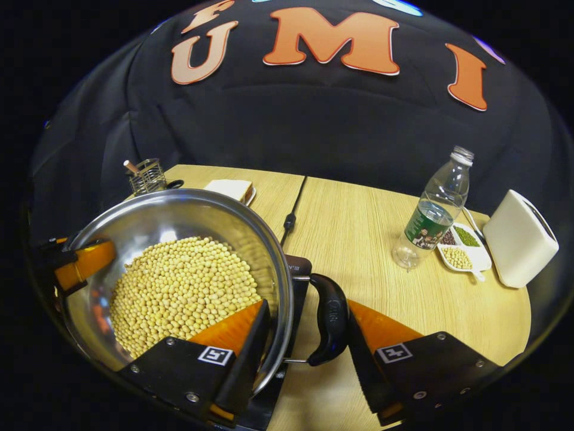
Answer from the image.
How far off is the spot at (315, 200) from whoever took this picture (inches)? 16.3 inches.
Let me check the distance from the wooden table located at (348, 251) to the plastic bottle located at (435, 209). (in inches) 6.2 inches.
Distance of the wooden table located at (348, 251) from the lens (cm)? 29.7 centimetres.
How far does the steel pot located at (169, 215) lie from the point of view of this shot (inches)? 7.7 inches.
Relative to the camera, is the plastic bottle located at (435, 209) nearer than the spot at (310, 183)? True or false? True.
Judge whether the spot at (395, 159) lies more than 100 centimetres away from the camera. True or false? False.
